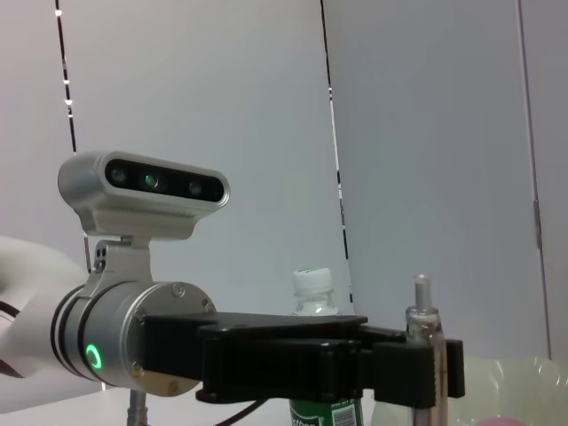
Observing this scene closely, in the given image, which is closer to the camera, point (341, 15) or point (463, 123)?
point (463, 123)

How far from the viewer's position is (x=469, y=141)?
1.990ft

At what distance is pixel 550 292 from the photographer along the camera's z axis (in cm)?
53.0

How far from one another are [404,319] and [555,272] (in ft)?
0.930

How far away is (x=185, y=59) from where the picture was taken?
791 mm

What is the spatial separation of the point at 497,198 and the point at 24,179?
0.590 m

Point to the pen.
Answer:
(422, 342)

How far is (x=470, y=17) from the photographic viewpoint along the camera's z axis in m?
0.583

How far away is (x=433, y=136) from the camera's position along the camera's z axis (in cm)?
66.1

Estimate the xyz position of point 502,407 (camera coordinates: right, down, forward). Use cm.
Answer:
(20.0, 18.2, 51.2)

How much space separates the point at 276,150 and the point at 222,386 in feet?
2.231

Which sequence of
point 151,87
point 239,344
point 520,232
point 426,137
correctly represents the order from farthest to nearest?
point 151,87
point 426,137
point 520,232
point 239,344

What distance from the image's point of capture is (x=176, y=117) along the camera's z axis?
0.790 meters

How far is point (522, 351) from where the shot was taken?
0.574 metres

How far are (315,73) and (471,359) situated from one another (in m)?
0.521

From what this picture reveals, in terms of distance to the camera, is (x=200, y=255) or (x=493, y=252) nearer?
(x=493, y=252)

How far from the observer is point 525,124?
1.747 ft

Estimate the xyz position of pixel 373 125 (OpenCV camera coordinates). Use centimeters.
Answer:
(12.1, -12.9, 78.3)
